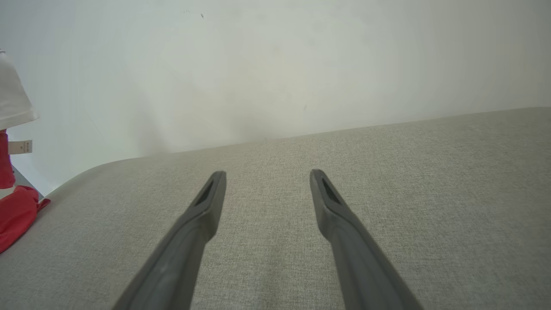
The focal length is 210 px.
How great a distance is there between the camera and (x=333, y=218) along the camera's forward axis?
3.16 inches

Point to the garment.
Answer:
(17,211)

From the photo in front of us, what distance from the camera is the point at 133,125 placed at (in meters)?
0.59

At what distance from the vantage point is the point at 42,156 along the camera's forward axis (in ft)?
2.44

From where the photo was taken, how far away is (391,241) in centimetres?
16.0

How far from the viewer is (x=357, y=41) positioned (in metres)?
0.39

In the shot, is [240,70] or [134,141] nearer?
[240,70]

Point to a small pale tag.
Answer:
(19, 147)

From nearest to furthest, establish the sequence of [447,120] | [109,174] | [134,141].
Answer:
[447,120], [109,174], [134,141]

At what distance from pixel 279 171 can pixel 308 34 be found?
291 millimetres

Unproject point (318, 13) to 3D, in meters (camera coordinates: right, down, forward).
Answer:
(0.078, -0.260, 0.381)

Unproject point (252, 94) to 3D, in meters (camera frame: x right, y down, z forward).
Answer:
(-0.054, -0.138, 0.483)

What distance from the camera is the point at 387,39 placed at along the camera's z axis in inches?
14.98

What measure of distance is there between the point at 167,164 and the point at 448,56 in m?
0.55

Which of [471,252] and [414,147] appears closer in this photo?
[471,252]

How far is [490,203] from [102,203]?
457 millimetres

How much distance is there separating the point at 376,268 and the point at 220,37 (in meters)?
0.49

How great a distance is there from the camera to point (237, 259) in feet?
0.58

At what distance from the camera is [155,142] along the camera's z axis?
60.6 centimetres
